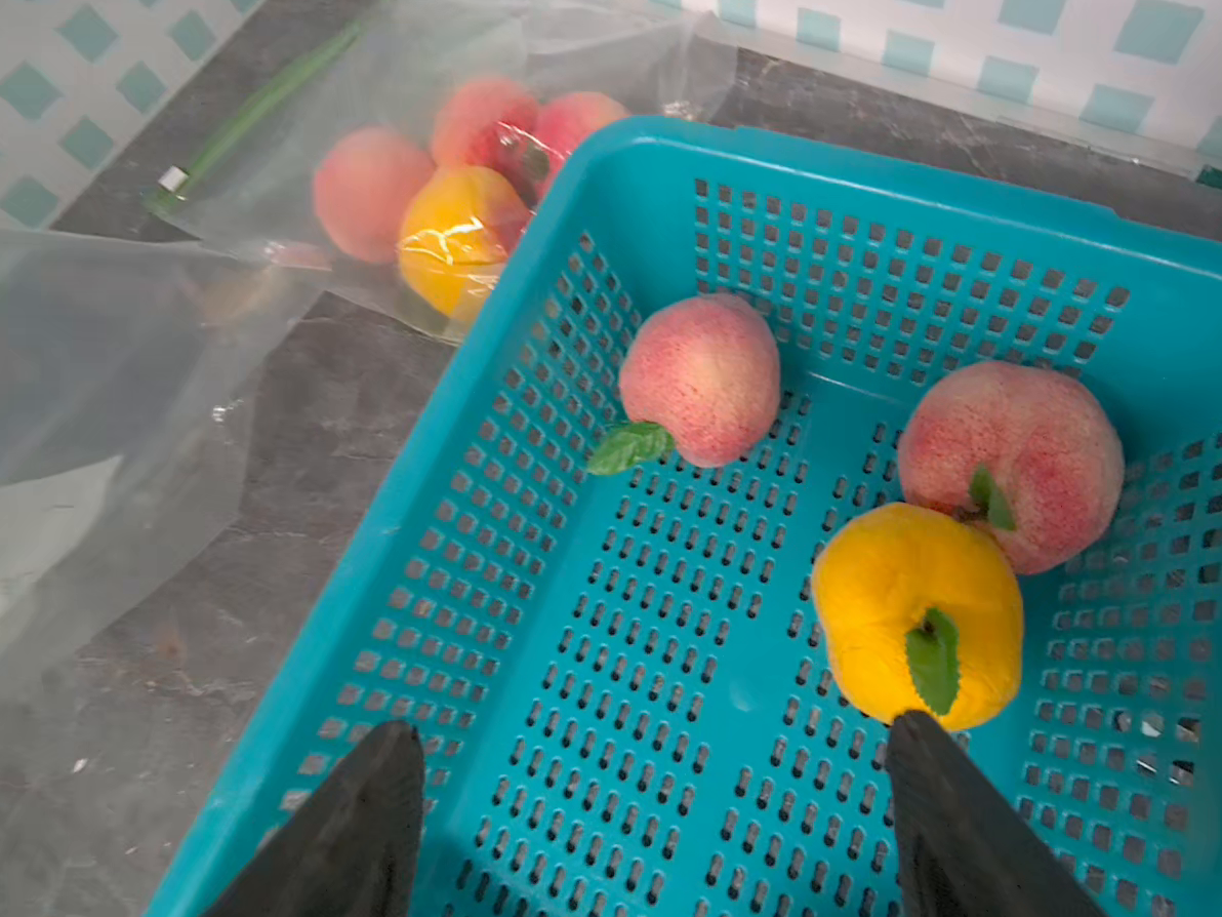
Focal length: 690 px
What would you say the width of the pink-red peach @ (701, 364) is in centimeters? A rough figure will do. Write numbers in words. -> Seven centimetres.
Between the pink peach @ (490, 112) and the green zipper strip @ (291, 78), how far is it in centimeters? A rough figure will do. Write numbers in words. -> Twenty-two centimetres.
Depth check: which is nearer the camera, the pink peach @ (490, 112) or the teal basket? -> The teal basket.
